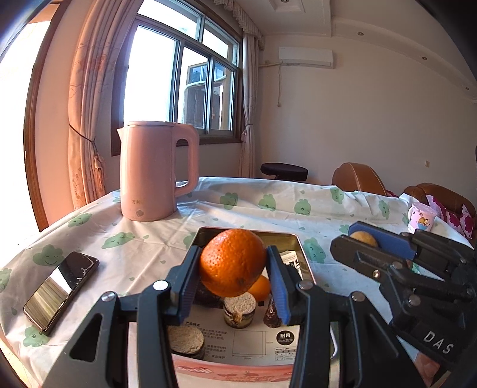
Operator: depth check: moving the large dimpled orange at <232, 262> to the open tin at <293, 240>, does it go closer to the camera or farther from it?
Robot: Farther
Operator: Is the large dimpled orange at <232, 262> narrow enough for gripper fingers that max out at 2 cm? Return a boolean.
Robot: False
